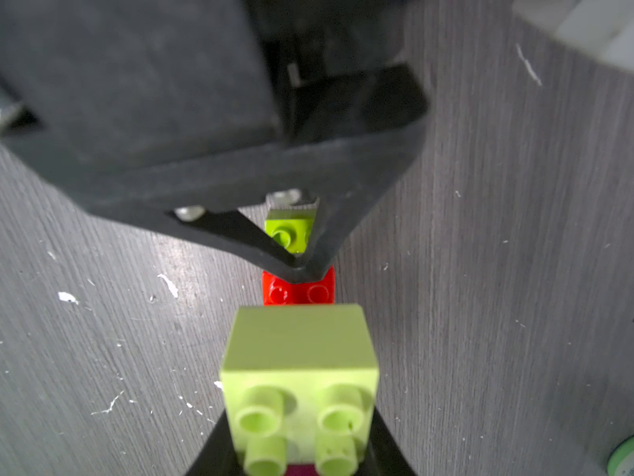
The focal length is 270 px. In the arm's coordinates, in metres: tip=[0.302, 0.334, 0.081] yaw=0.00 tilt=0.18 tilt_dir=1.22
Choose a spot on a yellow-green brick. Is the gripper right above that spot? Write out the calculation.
Yellow-green brick: at (299, 367)
Where the gripper would land: (309, 392)
Offset right in the picture ~ -0.004 m
Offset up in the picture ~ 0.034 m
Picture right, in the arm's axes = (cos(yaw), sin(yaw)) = (cos(0.00), sin(0.00)) = (1.000, 0.000)
Picture up, in the arm's axes = (-sin(yaw), cos(yaw)) = (0.000, 1.000)
Move = offset right * picture right + offset up * picture up = -0.004 * (1.000, 0.000) + 0.034 * (0.000, 1.000) = (-0.004, 0.034) m
Goal = tip + move = (0.302, 0.334) + (-0.004, 0.034) = (0.298, 0.368) m
Length of the move = sqrt((-0.004)**2 + 0.034**2) = 0.034 m
Lined up (within 0.02 m)? 0.034 >= 0.02, so no
